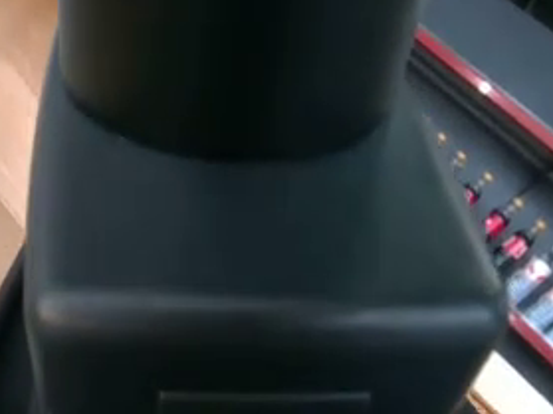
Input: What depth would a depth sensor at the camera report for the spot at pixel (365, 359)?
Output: ~5.5 cm
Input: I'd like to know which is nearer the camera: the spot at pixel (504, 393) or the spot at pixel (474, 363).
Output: the spot at pixel (474, 363)
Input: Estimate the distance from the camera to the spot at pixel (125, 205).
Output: ~5.6 cm
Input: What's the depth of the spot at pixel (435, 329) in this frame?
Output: ~5.5 cm
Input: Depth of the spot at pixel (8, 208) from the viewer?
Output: ~48.4 cm
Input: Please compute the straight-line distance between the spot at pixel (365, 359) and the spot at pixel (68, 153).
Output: ~3.2 cm
